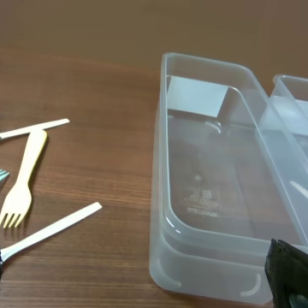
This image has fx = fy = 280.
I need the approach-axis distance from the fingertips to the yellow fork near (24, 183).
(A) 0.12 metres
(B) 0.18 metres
B
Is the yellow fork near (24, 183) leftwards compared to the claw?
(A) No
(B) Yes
B
